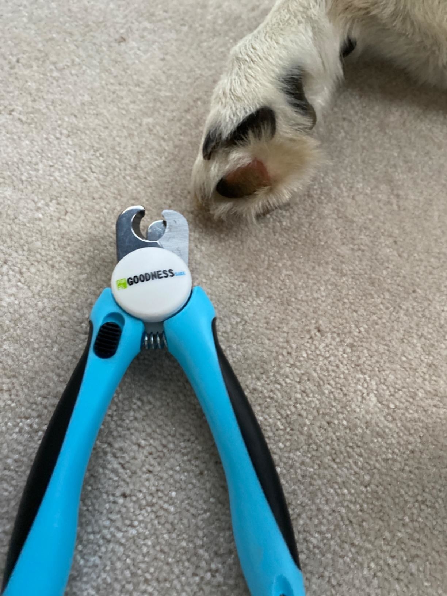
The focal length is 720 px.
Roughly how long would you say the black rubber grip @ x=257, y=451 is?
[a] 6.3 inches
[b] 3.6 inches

b

